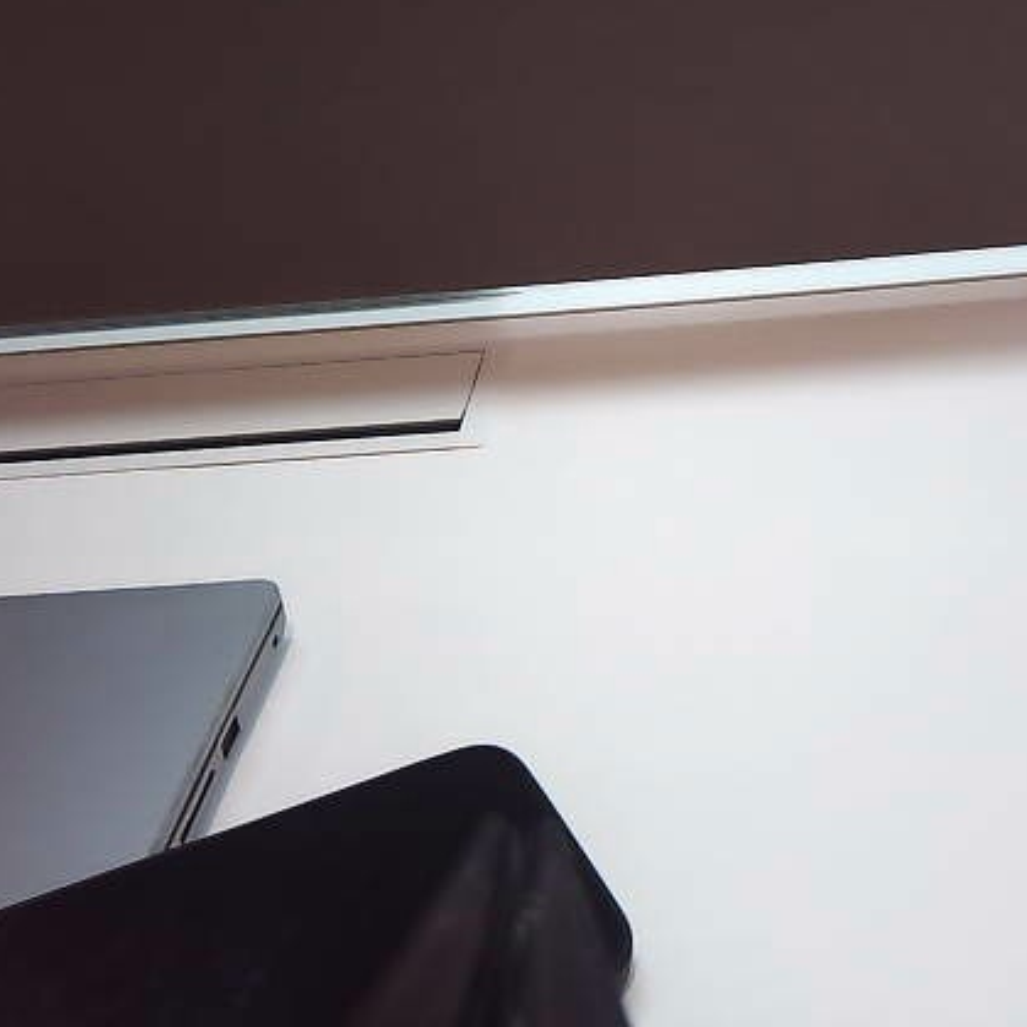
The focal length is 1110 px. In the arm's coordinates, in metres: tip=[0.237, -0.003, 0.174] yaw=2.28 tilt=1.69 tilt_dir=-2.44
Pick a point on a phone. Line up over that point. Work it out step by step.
Phone: at (270, 908)
Going straight down, the gripper lands: below the picture
Gap right in the picture ≈ -0.087 m
Gap up in the picture ≈ 0.118 m
Picture right, in the arm's axes = (cos(yaw), sin(yaw)) = (cos(2.28), sin(2.28)) = (-0.651, 0.759)
Picture up, in the arm's axes = (-sin(yaw), cos(yaw)) = (-0.759, -0.651)
Move = gap right · picture right + gap up · picture up = -0.087 · (-0.651, 0.759) + 0.118 · (-0.759, -0.651) = (-0.033, -0.143) m
New position = tip + move = (0.237, -0.003) + (-0.033, -0.143) = (0.204, -0.146) m
Length of the move = √((-0.033)² + (-0.143)²) = 0.147 m
Lined up already (within 0.02 m)? 0.147 ≥ 0.02, so no
